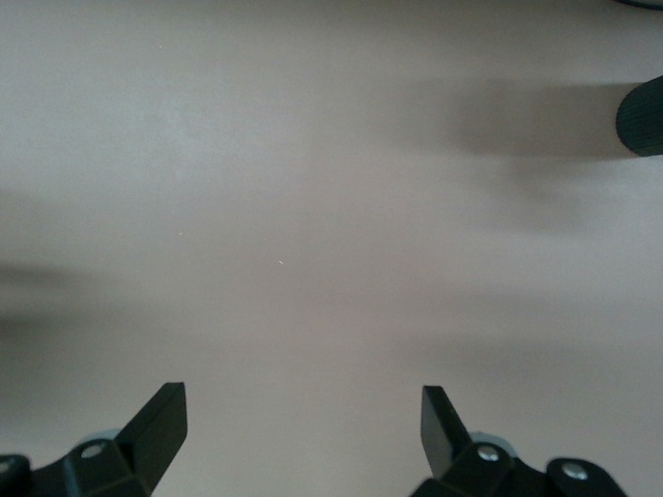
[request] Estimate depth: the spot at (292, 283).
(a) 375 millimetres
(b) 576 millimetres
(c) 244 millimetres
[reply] b
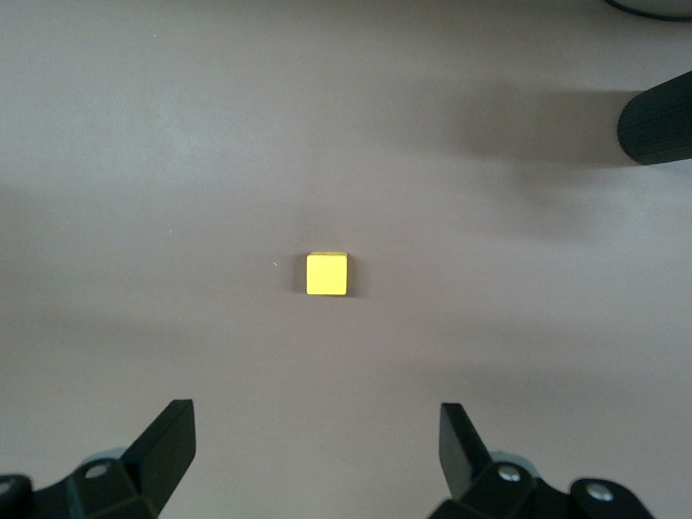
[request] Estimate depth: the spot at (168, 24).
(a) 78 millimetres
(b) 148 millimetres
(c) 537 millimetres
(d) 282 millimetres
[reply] c
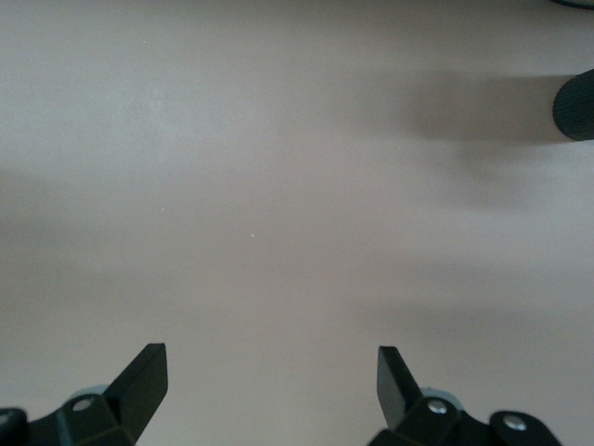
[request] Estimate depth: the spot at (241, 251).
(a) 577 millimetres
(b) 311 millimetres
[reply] a
